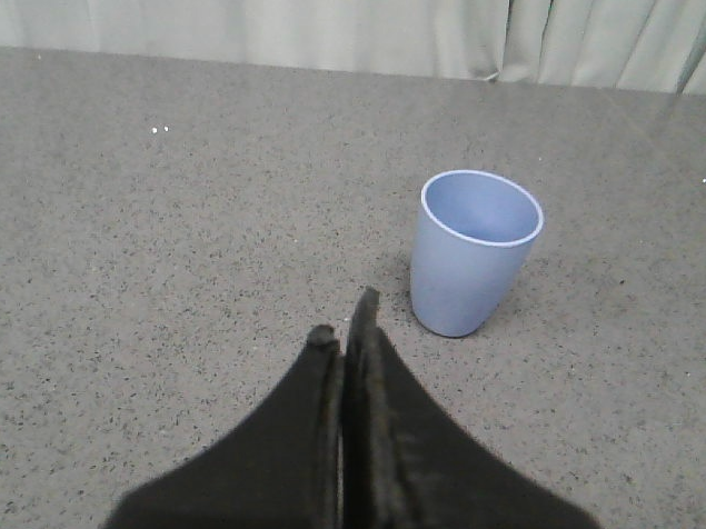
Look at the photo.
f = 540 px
Is the point at (445, 221) nearer to the point the photo was taken from than the point at (589, 479)? (yes/no)
no
how far apart the point at (381, 133) and the point at (675, 297)
Give it in centimetres.
~32.9 centimetres
Would you say the point at (675, 297) or the point at (381, 133) is farther from the camera?
The point at (381, 133), by depth.
Determine the additional camera distance of the point at (334, 88) over the point at (299, 296). Give it in centimetres.
Estimated 26.1 centimetres.
Let me know the depth of the point at (554, 18). Give it in centimetres.
It's about 69.7 centimetres away.
Measure how far the point at (445, 221) and the point at (334, 88) are from each other. Give it in centimetres.
Somewhere around 35.4 centimetres.
Not the pixel distance, the real one: how far is the point at (299, 296) from the point at (554, 18)? Give it in centimetres.
Close to 53.5 centimetres.
